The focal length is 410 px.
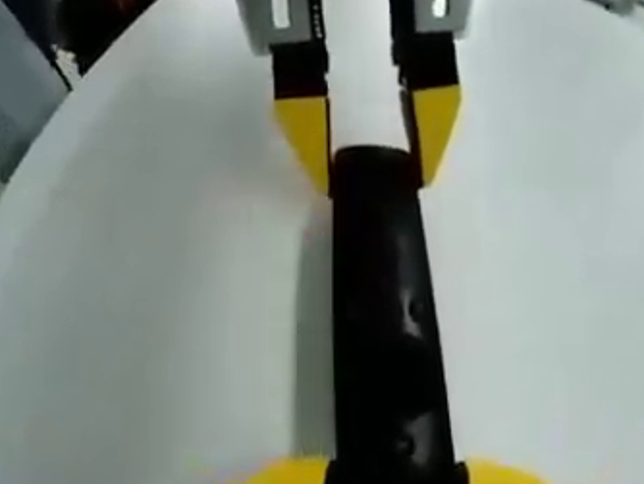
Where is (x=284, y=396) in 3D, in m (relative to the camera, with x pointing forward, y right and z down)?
(0.153, -0.016, 0.060)

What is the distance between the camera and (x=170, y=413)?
0.145 metres

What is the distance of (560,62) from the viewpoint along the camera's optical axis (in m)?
0.346

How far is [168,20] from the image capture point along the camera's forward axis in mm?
318

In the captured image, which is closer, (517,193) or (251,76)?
(517,193)

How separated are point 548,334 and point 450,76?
131mm

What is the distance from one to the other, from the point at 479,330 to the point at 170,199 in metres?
0.166

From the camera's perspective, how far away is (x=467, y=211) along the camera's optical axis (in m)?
0.213

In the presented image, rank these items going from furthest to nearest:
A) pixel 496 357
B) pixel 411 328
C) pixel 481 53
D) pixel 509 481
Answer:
pixel 481 53 > pixel 496 357 > pixel 411 328 > pixel 509 481

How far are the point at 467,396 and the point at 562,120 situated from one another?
9.72 inches

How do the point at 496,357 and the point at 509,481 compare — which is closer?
the point at 509,481

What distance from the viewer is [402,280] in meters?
0.131

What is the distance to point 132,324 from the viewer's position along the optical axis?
164mm

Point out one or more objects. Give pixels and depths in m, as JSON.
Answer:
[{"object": "remote", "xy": [386, 326], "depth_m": 0.122}]

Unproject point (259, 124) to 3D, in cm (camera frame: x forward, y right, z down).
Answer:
(23.9, -3.9, -7.1)

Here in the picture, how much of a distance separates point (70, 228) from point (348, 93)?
0.192 m

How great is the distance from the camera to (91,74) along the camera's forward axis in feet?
0.874

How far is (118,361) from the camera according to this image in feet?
0.505
